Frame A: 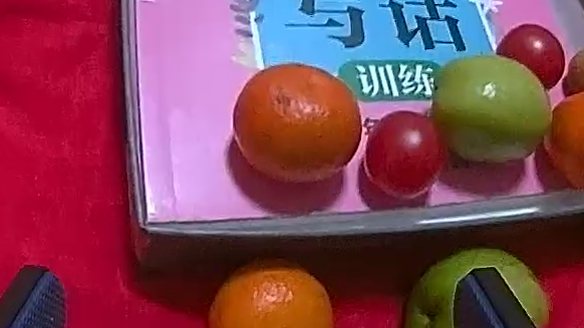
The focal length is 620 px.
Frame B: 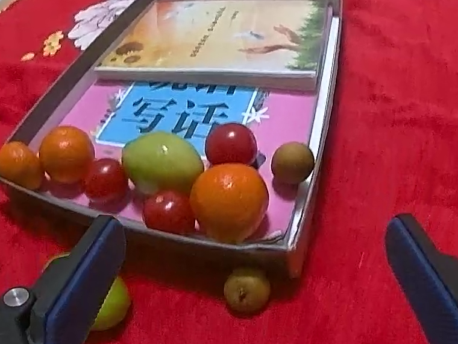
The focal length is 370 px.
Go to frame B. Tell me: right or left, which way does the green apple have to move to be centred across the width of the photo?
right
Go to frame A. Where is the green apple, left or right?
right
